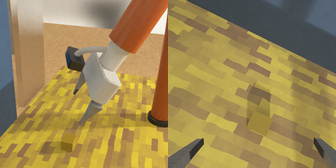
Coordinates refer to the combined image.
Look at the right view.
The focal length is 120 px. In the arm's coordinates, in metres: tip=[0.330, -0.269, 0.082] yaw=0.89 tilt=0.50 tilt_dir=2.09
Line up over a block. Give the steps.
Block: pixel (259, 123)
Where the gripper would land: (251, 131)
Gap right in the picture ≈ 0.015 m
Gap up in the picture ≈ 0.016 m
Picture right, in the arm's axes = (cos(yaw), sin(yaw)) = (cos(0.89), sin(0.89)) = (0.629, 0.777)
Picture up, in the arm's axes = (-sin(yaw), cos(yaw)) = (-0.777, 0.629)
Move = gap right × picture right + gap up × picture up = 0.015 × (0.629, 0.777) + 0.016 × (-0.777, 0.629) = (-0.003, 0.022) m
Goal = tip + move = (0.330, -0.269) + (-0.003, 0.022) = (0.327, -0.247) m
Distance to move = √((-0.003)² + 0.022²) = 0.022 m
Already lined up (within 0.02 m)? 0.022 ≥ 0.02, so no
